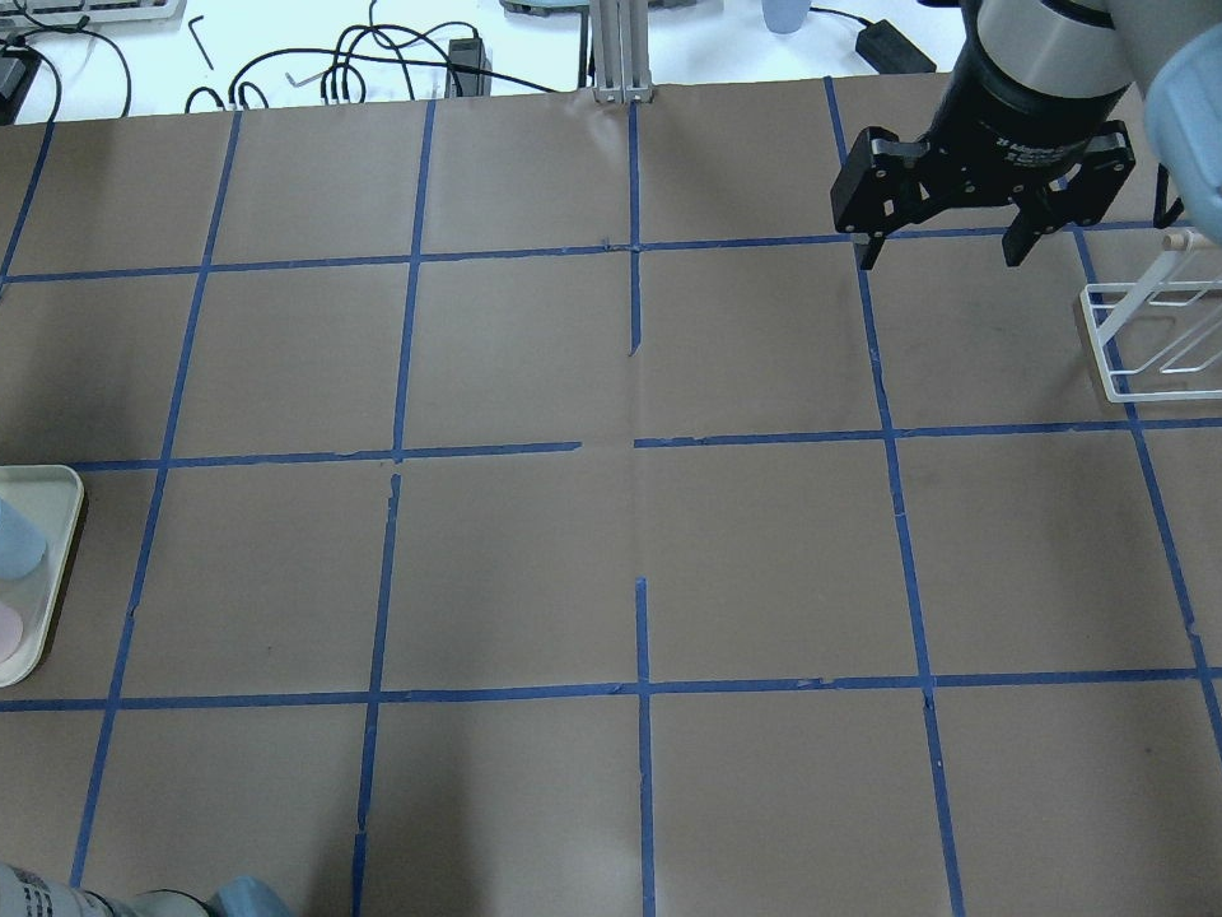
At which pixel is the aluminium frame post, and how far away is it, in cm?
(621, 63), 101.0 cm
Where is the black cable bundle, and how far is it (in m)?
(350, 55), 1.187 m
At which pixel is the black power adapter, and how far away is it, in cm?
(880, 43), 117.0 cm
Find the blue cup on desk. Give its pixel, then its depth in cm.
(779, 15), 119.5 cm
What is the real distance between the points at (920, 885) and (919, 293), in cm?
57.0
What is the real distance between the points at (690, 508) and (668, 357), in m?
0.167
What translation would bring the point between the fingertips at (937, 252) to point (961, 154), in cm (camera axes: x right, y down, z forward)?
-3.2, -2.0, -12.1
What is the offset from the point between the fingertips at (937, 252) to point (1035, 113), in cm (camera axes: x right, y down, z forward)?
-1.3, -2.6, -16.0
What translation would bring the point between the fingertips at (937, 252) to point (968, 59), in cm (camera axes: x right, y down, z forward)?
-3.9, -5.6, -14.8
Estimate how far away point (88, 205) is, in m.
1.054
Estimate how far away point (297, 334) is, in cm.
95.9
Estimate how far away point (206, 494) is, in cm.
88.4
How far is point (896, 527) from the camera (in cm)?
83.3
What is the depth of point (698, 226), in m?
0.988
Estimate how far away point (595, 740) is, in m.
0.769
